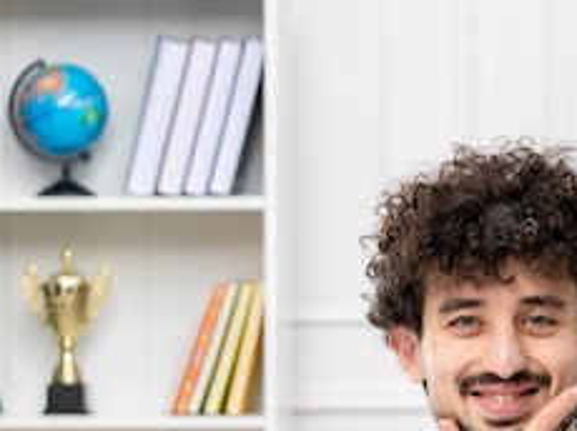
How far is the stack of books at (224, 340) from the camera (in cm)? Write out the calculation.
Opposite edges: (234, 282), (209, 415)
Real span ≈ 24.1 cm
Span in pixels = √((234 − 209)² + (415 − 282)²) = 135 px
Focal length ≈ 2180 px
Depth = focal length × real span / span in pixels = 2180 × 24.1 / 135 = 389.2 cm
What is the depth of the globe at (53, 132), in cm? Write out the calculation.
Opposite edges: (57, 63), (57, 196)
Real span ≈ 23.5 cm
Span in pixels = 196 − 63 = 133 px
Depth = focal length × real span / span in pixels = 2180 × 23.5 / 133 = 385.2 cm
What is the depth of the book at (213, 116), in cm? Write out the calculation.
Opposite edges: (233, 39), (194, 195)
Real span ≈ 28.2 cm
Span in pixels = √((233 − 194)² + (195 − 39)²) = 161 px
Depth = focal length × real span / span in pixels = 2180 × 28.2 / 161 = 381.8 cm
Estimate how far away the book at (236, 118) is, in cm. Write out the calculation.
Opposite edges: (259, 40), (219, 196)
Real span ≈ 28.2 cm
Span in pixels = √((259 − 219)² + (196 − 40)²) = 161 px
Depth = focal length × real span / span in pixels = 2180 × 28.2 / 161 = 381.8 cm
